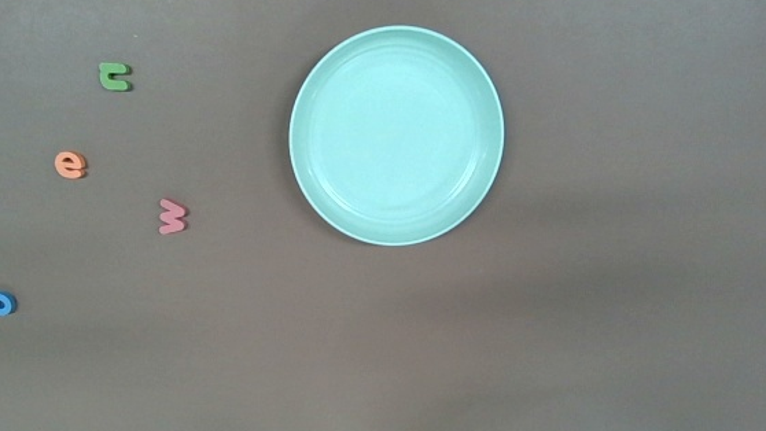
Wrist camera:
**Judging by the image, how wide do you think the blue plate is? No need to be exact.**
20 centimeters

